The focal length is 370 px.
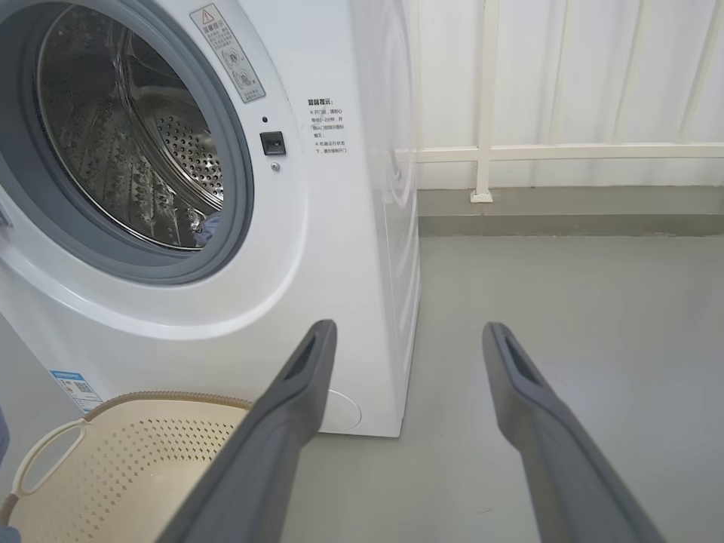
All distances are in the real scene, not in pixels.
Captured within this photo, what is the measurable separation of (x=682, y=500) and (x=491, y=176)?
0.964m

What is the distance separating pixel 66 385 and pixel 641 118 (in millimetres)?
1461

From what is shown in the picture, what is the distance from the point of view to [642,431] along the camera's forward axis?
516 millimetres

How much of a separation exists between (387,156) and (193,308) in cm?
32.1

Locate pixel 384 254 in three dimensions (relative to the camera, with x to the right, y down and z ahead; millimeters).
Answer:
(25, -19, 413)

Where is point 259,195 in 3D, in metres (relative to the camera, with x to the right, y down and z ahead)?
(-0.108, -0.080, 0.400)

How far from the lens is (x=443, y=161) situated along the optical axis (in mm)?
1067

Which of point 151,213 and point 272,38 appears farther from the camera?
point 151,213

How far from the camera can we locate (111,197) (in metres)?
0.567

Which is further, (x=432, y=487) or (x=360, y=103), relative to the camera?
(x=432, y=487)

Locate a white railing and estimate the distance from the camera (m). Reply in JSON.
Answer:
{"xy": [639, 150], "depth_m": 0.971}

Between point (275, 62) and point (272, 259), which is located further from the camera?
point (272, 259)

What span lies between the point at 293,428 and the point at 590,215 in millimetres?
1138

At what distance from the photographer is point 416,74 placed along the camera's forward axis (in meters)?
0.989

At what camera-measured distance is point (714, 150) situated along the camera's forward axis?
0.934 m

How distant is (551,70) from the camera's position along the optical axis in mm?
943

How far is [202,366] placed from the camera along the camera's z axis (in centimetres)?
54.3

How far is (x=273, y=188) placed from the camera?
392mm
